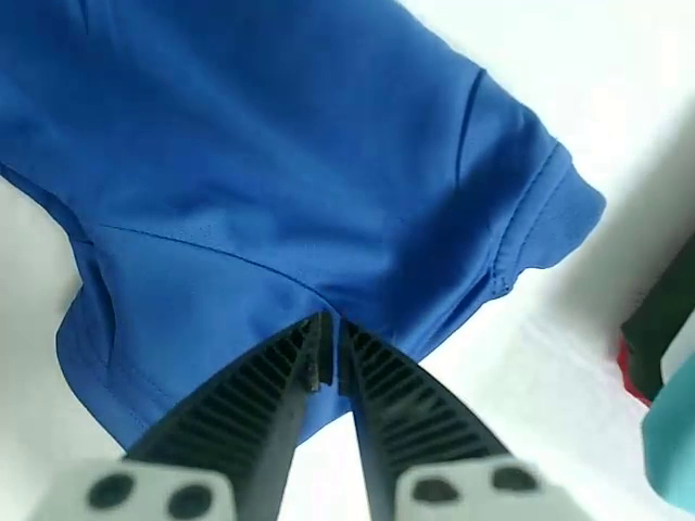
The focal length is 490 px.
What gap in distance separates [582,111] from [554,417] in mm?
133

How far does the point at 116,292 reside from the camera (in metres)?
0.18

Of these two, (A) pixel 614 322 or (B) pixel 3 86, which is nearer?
(B) pixel 3 86

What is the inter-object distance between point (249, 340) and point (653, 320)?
15.9cm

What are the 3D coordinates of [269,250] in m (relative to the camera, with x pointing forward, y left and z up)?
(0.187, 0.034, 0.004)

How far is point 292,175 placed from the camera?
182 mm

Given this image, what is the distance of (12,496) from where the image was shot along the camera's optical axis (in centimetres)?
21.8

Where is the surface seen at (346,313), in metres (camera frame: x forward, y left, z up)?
(0.193, 0.005, -0.021)

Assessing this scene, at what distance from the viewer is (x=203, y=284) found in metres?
0.19

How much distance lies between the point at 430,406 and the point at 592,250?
0.458 ft

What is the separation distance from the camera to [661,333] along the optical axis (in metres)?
0.19

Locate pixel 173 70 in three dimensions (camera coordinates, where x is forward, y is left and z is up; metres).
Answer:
(0.173, 0.065, 0.067)

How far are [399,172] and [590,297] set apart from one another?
0.10 meters

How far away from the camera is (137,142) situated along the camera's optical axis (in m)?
0.18

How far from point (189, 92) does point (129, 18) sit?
0.03m

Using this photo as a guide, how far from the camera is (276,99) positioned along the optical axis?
17.6cm

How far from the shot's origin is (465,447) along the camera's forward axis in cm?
8.6

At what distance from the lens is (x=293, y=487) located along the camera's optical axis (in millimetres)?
224

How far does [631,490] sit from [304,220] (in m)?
0.20

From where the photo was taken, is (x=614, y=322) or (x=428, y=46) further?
(x=614, y=322)
